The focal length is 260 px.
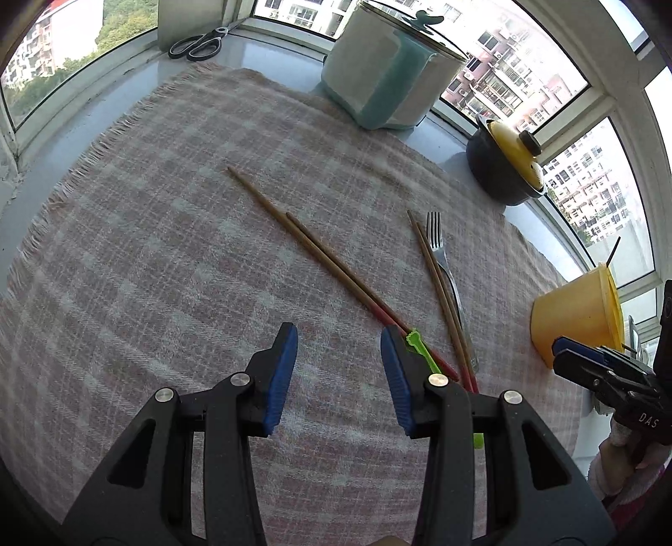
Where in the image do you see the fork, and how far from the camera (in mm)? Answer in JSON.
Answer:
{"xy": [441, 261], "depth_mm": 263}

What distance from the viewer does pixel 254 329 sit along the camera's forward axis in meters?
0.17

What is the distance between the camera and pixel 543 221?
1.584 feet

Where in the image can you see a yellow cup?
(576, 315)

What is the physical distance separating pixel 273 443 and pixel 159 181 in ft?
0.75

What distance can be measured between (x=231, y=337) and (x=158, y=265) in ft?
0.25

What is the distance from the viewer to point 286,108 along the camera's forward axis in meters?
0.26

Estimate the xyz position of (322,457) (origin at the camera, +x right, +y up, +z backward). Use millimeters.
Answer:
(-11, -141, -152)

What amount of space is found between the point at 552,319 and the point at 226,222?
410 mm

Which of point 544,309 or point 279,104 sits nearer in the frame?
point 279,104

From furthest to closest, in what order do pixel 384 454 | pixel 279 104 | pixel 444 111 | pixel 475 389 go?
1. pixel 444 111
2. pixel 279 104
3. pixel 475 389
4. pixel 384 454

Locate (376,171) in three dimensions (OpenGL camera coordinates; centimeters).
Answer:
(4.3, 10.5, -27.3)

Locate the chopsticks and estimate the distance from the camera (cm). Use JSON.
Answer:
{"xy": [322, 255], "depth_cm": 20.7}

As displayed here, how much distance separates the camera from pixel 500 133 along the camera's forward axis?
1.047 feet

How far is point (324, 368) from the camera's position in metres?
0.18

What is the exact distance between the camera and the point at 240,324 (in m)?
0.17

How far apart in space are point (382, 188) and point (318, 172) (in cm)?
7.3

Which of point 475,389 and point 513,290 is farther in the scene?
point 513,290

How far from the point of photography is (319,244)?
21.1 cm

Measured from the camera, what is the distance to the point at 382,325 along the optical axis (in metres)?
0.21
